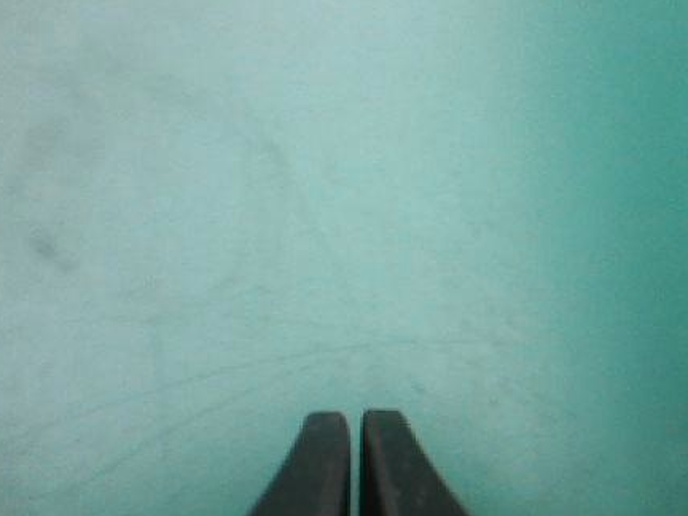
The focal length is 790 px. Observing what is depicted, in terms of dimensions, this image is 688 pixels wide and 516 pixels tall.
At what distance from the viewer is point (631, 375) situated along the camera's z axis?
1.370 feet

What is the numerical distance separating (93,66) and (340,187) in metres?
0.102

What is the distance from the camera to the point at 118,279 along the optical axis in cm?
24.2

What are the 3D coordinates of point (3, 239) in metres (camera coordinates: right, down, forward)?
(-0.095, -0.005, 0.222)

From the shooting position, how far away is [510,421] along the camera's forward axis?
348 millimetres

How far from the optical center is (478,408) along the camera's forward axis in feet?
1.106

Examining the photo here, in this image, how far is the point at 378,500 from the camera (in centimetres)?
9.0

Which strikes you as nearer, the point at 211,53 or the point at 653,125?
the point at 211,53

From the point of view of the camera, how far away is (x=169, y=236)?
25.5 cm

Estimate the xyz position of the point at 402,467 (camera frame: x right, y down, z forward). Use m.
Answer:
(0.007, 0.026, 0.097)

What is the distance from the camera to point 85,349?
0.231 metres

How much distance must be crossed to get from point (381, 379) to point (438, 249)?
6.6 cm

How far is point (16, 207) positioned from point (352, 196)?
12.8 cm

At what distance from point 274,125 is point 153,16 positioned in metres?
0.055

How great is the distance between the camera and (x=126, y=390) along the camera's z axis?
23.8 centimetres

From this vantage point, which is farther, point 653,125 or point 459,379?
point 653,125

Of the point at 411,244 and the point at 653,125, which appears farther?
the point at 653,125

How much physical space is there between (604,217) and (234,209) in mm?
234

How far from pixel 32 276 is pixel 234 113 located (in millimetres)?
93

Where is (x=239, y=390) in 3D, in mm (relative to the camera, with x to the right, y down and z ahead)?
(-35, 44, 263)

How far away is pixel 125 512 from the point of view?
23.1 centimetres
